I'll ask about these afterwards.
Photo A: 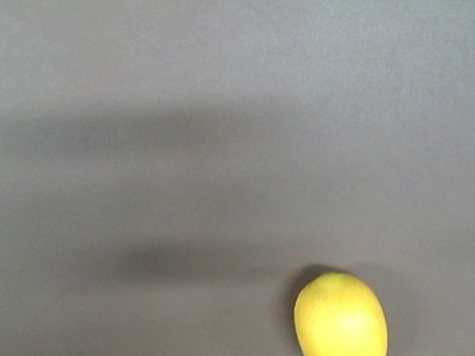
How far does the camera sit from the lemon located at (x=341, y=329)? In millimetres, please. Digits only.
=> 307
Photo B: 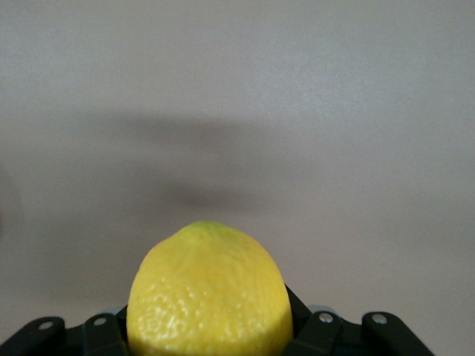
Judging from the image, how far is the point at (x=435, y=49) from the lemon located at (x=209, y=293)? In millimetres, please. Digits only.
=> 373
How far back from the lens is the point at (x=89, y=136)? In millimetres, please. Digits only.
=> 372
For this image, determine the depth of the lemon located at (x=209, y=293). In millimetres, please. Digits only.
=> 100
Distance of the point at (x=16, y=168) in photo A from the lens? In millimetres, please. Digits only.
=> 358
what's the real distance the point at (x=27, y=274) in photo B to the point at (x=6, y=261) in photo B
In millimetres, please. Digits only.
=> 36
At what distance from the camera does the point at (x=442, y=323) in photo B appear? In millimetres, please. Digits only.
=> 409
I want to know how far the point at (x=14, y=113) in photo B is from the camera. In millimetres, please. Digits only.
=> 370
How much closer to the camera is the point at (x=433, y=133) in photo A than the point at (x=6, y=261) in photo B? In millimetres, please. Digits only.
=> 94
